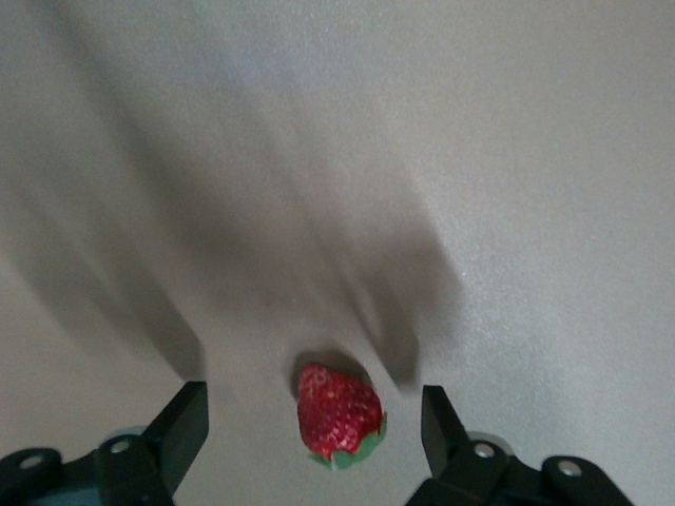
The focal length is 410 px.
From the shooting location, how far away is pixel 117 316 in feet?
0.499

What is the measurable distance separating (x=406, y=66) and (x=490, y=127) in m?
0.033

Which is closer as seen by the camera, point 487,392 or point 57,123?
point 57,123

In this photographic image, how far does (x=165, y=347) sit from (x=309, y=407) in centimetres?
6.0

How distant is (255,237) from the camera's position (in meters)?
0.142

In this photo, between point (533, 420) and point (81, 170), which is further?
point (533, 420)

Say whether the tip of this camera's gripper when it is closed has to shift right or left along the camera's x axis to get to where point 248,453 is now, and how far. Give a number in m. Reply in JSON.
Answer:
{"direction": "left", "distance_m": 0.028}

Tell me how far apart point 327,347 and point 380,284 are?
32 mm

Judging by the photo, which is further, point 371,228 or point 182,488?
point 182,488

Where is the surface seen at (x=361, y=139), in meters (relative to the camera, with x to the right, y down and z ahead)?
(0.007, -0.038, 0.132)

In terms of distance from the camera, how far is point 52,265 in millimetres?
146

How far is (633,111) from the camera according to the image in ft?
0.421

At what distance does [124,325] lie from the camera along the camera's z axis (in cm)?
15.3

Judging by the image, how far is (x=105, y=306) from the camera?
0.151 m

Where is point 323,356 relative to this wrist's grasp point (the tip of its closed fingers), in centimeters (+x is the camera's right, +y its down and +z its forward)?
(0.4, -2.4, -0.8)

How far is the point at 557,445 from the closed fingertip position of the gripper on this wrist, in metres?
0.101

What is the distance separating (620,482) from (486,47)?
0.597ft

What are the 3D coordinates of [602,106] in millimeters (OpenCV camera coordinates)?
(83, -48, 128)

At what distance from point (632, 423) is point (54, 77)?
24.4 centimetres

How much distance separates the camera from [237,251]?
144 mm

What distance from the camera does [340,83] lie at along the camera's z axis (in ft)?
0.418

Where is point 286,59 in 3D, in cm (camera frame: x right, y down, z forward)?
(-1.7, -6.1, 12.5)

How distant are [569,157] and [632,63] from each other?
0.104ft

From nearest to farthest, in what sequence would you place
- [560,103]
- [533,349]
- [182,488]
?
[560,103] → [533,349] → [182,488]

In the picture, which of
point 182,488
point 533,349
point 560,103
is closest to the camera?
point 560,103

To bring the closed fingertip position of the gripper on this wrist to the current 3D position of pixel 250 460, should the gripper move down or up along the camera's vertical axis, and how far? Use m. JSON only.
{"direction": "down", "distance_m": 0.023}

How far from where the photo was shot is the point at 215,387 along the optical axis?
0.526ft
